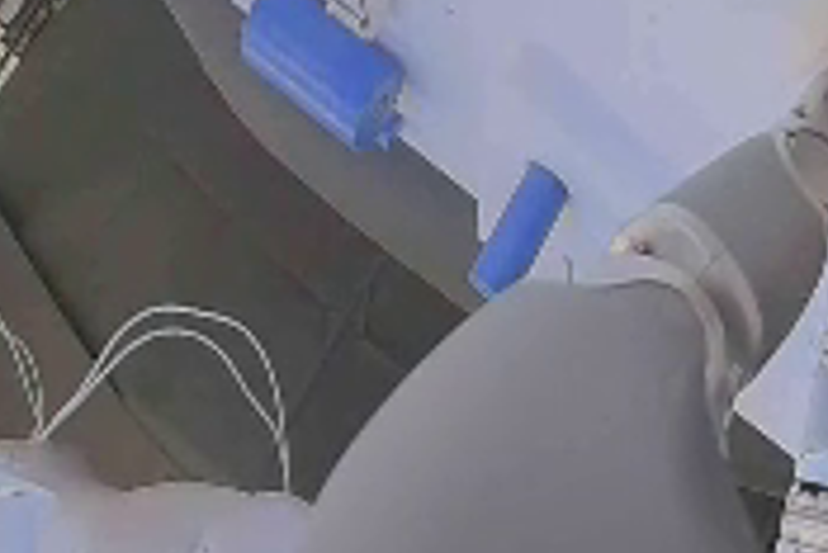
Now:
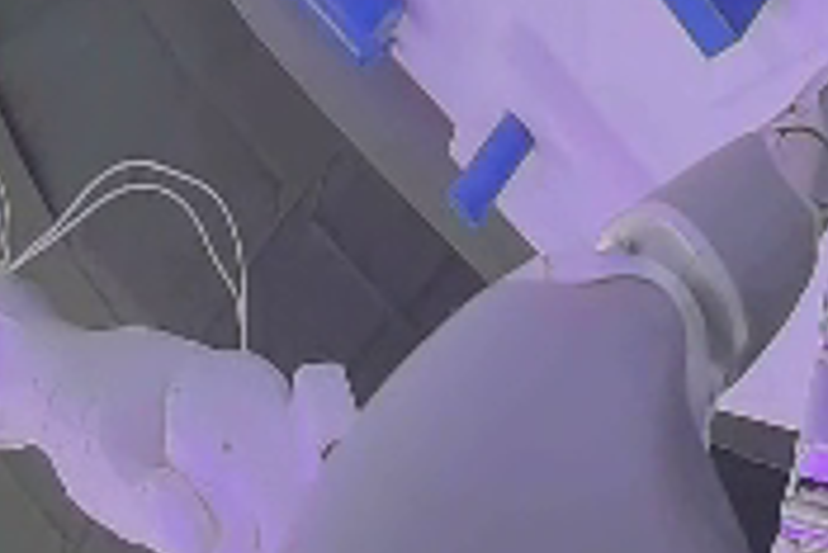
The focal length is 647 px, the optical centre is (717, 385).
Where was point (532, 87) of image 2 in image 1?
[558, 125]
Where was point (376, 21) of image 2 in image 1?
[369, 94]
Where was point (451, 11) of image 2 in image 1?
[452, 60]
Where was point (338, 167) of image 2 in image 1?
[382, 281]
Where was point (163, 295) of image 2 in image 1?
[220, 442]
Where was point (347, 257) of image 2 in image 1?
[402, 369]
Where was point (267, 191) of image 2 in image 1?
[314, 317]
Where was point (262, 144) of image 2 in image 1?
[303, 271]
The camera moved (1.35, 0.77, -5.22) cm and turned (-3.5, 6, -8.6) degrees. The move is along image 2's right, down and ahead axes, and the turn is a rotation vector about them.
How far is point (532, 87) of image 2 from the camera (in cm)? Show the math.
Same point in image 1: (558, 125)
Lens distortion: too large to triangulate
Depth by eye ≈ 24.1 cm
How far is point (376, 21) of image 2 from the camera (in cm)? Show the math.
Same point in image 1: (369, 94)
Lens distortion: too large to triangulate
Depth by eye ≈ 25.2 cm
